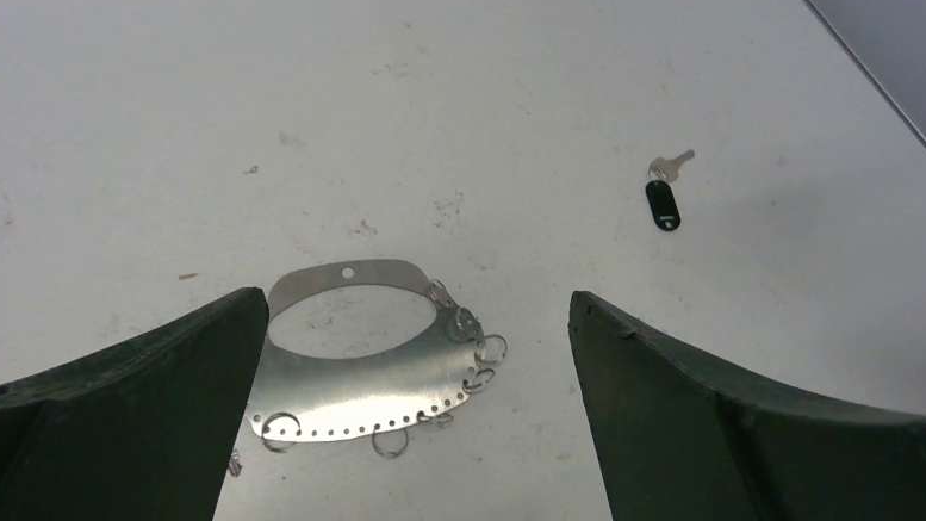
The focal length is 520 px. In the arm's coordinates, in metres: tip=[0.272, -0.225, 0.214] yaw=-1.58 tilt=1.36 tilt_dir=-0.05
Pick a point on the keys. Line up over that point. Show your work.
Keys: pixel (663, 202)
Where the gripper would land: (368, 410)
Error right in the picture ≈ 0.235 m
Error up in the picture ≈ 0.178 m
Picture right, in the arm's axes = (cos(yaw), sin(yaw)) = (cos(-1.58), sin(-1.58)) = (-0.009, -1.000)
Picture up, in the arm's axes = (-sin(yaw), cos(yaw)) = (1.000, -0.009)
Move = error right × picture right + error up × picture up = 0.235 × (-0.009, -1.000) + 0.178 × (1.000, -0.009) = (0.176, -0.237) m
Goal = tip + move = (0.272, -0.225) + (0.176, -0.237) = (0.448, -0.462) m
Length of the move = √(0.176² + (-0.237)²) = 0.295 m
Lined up before the move (within 0.02 m)? 0.295 ≥ 0.02, so no
